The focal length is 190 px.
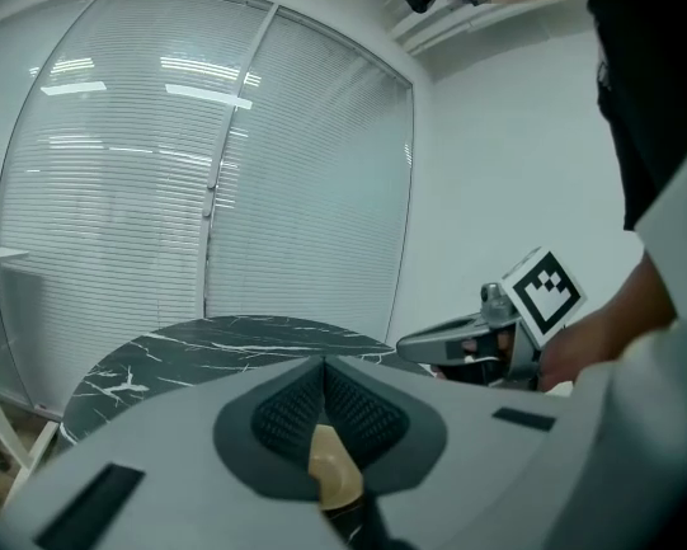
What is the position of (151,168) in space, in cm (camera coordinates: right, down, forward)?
(-67.2, -37.3, 41.9)

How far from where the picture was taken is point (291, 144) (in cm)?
70.3

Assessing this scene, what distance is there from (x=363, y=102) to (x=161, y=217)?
46.22 inches

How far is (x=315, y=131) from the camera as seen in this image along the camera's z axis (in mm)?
750

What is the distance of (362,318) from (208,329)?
809 mm

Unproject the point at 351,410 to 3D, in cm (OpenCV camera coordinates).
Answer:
(0.5, 6.6, 8.4)

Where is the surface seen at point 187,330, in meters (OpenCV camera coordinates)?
(-0.459, 0.178, 0.455)

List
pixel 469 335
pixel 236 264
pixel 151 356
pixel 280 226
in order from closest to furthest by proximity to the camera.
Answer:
pixel 469 335, pixel 151 356, pixel 236 264, pixel 280 226

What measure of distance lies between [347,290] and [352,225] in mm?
339

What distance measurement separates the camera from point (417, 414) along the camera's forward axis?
0.056 metres

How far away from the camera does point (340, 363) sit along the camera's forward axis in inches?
3.94

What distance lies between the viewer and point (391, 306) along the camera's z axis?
124.2 cm

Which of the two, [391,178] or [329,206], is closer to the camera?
[329,206]

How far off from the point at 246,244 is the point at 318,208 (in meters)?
0.355

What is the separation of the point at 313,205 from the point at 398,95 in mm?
1069

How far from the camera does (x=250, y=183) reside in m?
0.649

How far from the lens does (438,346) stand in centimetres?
18.3

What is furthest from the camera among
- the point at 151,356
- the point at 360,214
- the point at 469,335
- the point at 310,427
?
the point at 360,214

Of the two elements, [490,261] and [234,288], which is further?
[490,261]

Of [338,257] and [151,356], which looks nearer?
[151,356]

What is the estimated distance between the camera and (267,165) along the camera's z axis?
0.669 metres

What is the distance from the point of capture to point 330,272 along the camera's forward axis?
0.936 metres

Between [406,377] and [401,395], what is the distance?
0.054ft
